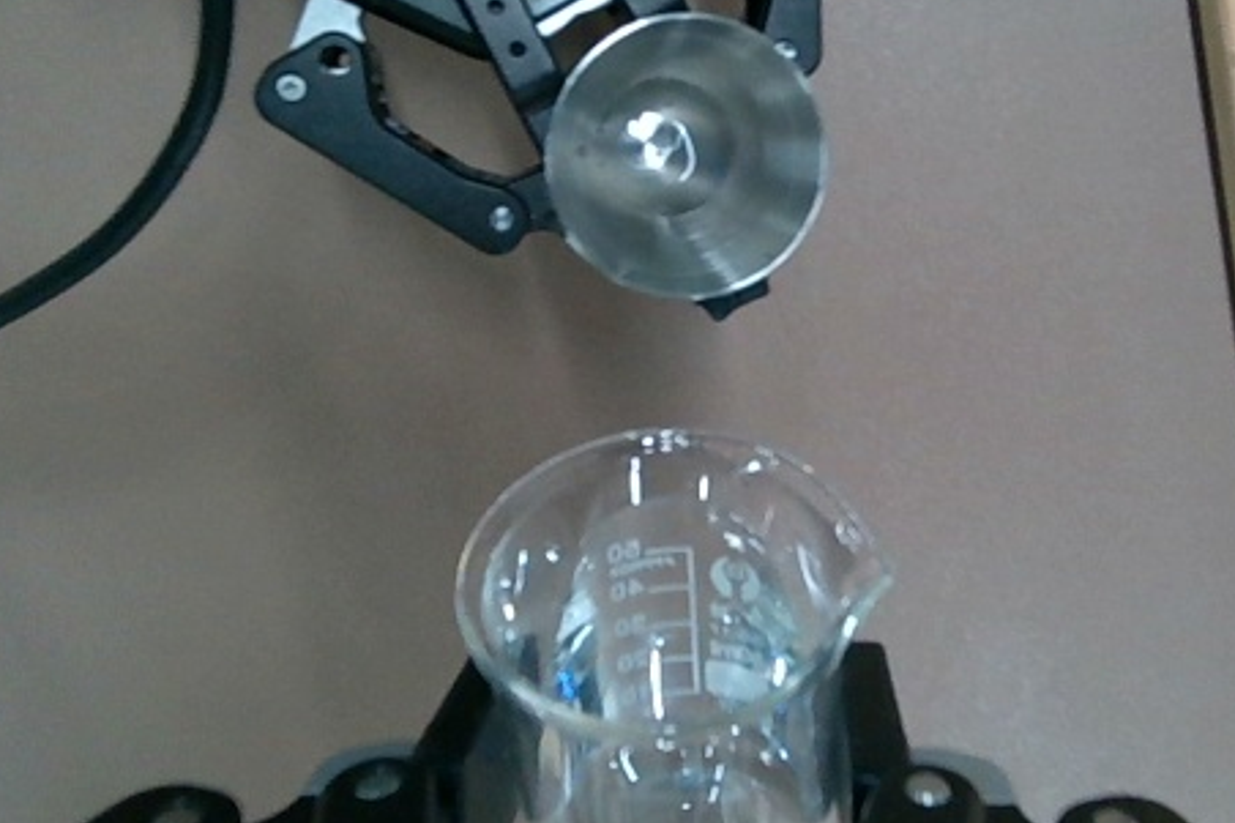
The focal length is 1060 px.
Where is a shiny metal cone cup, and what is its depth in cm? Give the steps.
Location: (687, 157)
Edges: (685, 12), (685, 299)
Apparent span = 299 - 12 = 287 px
Physical span: about 4.5 cm
Depth = focal length * physical span / apparent span = 1060 * 4.5 / 287 = 16.6 cm
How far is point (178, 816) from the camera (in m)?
0.108
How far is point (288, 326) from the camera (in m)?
0.312
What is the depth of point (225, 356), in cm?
31.4
